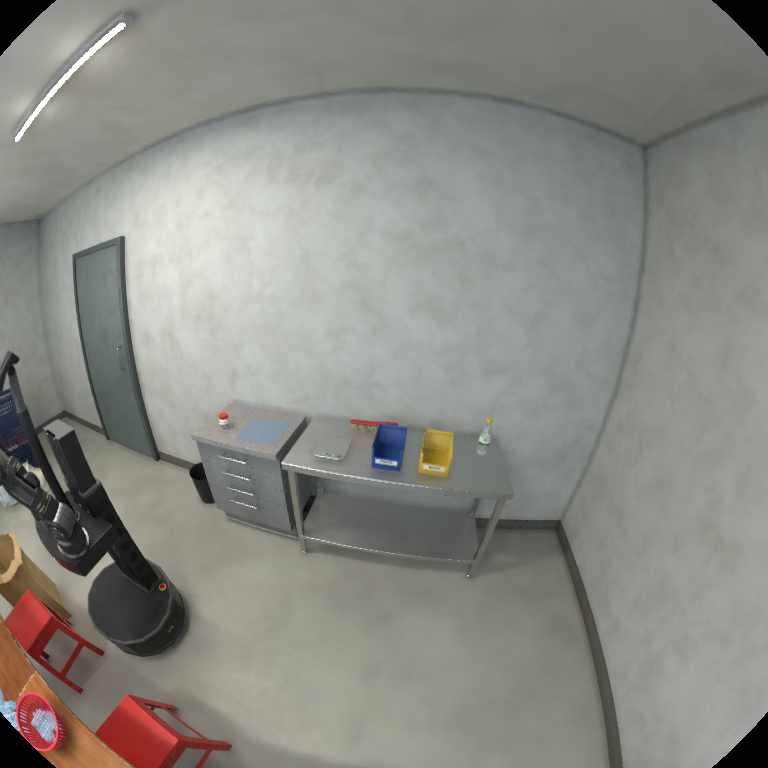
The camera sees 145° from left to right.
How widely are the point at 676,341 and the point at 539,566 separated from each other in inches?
65.52

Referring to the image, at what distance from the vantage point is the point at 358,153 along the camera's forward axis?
4.212ft

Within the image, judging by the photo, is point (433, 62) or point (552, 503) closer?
point (433, 62)

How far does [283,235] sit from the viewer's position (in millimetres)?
1505

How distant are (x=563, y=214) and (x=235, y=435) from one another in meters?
2.194

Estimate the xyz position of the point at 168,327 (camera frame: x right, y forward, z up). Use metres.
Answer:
(-1.593, 1.833, 0.418)

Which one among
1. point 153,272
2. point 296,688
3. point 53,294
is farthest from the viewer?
point 53,294

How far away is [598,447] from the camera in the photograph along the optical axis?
164.8 centimetres

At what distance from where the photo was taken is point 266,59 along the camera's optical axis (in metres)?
0.743

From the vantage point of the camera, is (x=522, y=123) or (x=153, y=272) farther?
(x=153, y=272)

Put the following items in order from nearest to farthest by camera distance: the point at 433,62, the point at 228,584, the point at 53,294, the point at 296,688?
the point at 433,62 → the point at 296,688 → the point at 228,584 → the point at 53,294

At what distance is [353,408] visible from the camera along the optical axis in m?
1.835

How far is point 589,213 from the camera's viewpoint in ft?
3.946

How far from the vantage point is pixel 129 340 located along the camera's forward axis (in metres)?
1.912

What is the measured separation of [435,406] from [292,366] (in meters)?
0.889

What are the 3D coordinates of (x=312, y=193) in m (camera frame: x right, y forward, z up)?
(-0.388, 1.397, 1.033)

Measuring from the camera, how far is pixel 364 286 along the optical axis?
1.557 m

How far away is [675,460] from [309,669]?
204.0 centimetres

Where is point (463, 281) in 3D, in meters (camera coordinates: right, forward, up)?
(0.409, 1.472, 0.528)

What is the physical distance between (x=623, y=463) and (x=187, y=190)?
10.563 feet

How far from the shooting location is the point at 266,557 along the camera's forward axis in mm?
1672

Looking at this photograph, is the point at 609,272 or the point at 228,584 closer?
the point at 609,272

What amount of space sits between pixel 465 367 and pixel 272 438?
1148mm
